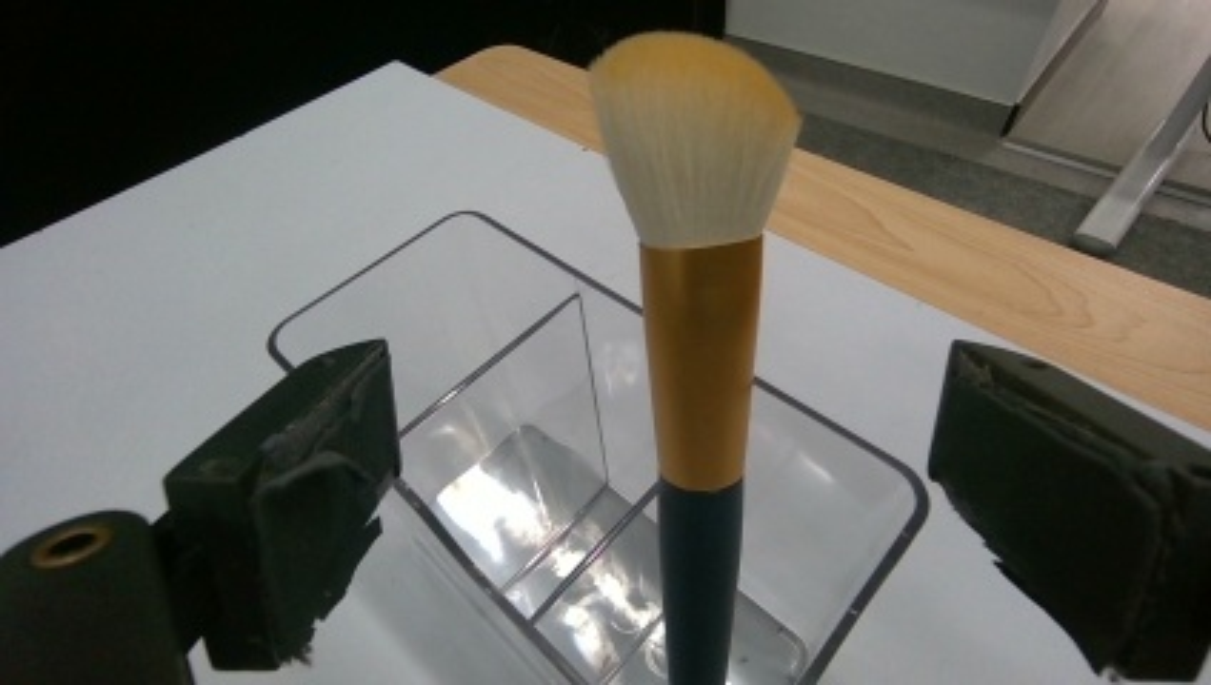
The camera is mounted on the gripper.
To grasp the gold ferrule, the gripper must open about 1.8 cm.
